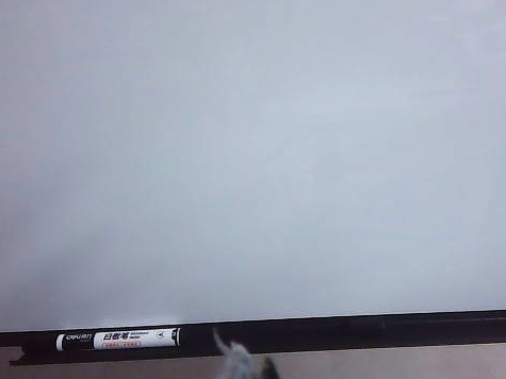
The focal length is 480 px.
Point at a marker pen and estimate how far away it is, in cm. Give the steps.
Position in the image: (134, 339)
Edge pixels: (56, 342), (178, 337)
Span in the image = sqrt((178 - 56)^2 + (342 - 337)^2) = 122 px
Real span ≈ 11.0 cm
Depth = focal length * real span / span in the image = 480 * 11.0 / 122 = 43.3 cm
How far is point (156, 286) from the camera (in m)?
0.439
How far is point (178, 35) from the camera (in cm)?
34.5
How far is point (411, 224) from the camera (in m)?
0.419
